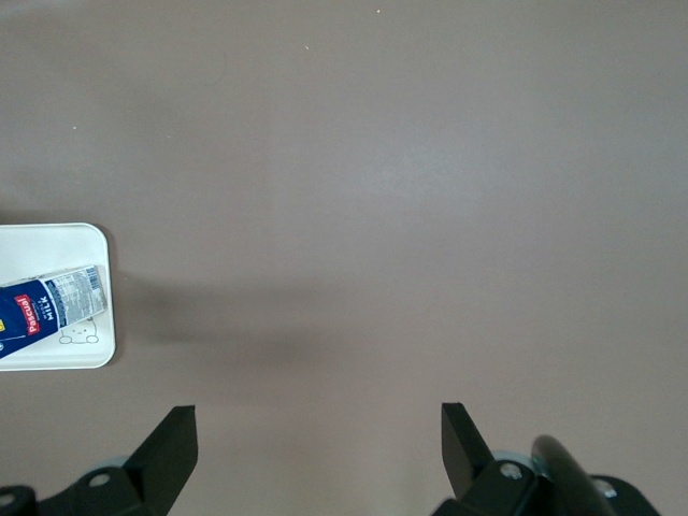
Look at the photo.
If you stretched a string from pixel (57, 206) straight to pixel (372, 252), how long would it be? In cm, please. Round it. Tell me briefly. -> Measured in 3D, the distance from pixel (57, 206) to pixel (372, 252) is 47 cm.
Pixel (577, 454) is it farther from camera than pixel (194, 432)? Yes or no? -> Yes.
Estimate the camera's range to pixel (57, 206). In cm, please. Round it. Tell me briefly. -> Seen from the camera, pixel (57, 206) lies at a depth of 61 cm.
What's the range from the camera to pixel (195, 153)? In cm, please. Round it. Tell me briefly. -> The distance between the lens and pixel (195, 153) is 61 cm.
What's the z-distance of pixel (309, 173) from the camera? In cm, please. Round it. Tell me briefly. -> Measured from the camera, pixel (309, 173) is 61 cm away.
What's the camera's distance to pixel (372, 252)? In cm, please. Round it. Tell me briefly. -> The depth of pixel (372, 252) is 62 cm.
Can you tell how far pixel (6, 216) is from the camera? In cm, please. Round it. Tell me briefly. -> Pixel (6, 216) sits 61 cm from the camera.
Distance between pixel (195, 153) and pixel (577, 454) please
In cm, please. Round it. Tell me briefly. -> The Euclidean distance from pixel (195, 153) to pixel (577, 454) measures 75 cm.
